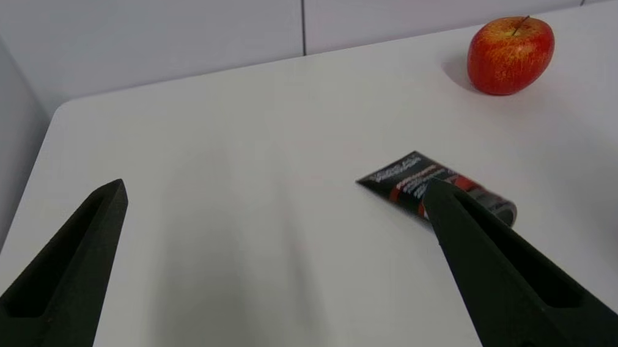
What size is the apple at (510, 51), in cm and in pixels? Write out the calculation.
Real size ≈ 8.2 cm
Endpoints: (510, 17), (510, 93)
Apparent size = 93 - 17 = 76 px
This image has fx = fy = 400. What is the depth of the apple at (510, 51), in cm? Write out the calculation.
Distance from the camera = focal length · real size / apparent size = 400 · 8.2 / 76 = 43.2 cm
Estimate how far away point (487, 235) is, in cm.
9.2
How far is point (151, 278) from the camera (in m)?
0.359
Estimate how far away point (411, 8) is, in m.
0.547
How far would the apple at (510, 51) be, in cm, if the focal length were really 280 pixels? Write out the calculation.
Distance from the camera = focal length · real size / apparent size = 280 · 8.2 / 76 = 30.2 cm
